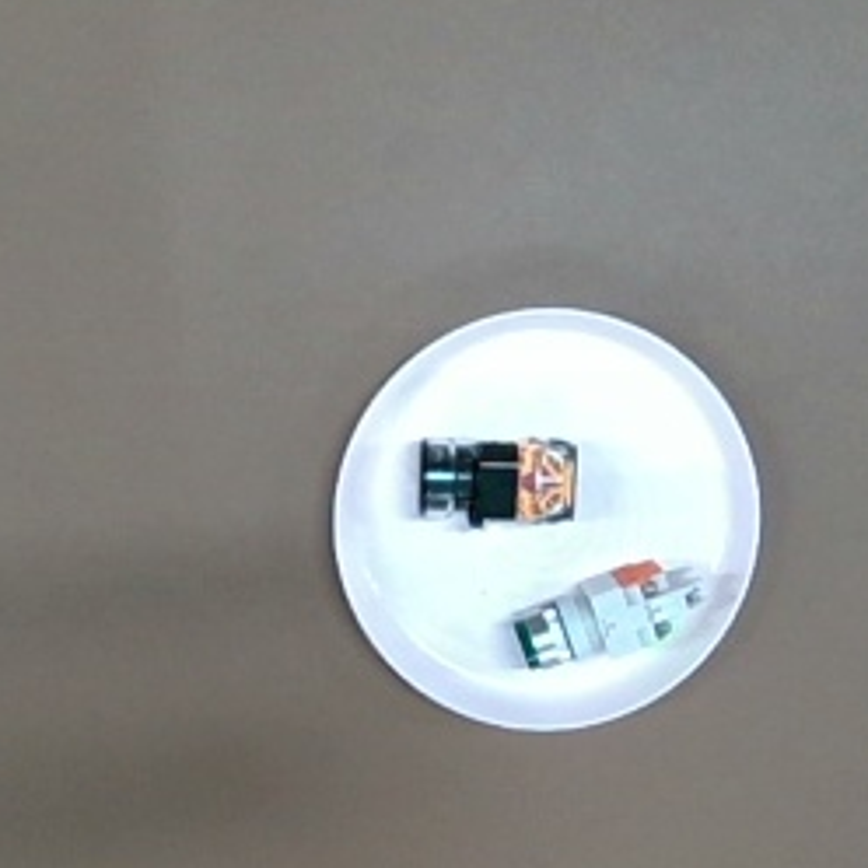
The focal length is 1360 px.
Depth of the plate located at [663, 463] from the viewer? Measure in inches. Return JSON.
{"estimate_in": 23.6}
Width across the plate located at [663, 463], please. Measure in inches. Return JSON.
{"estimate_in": 7.3}
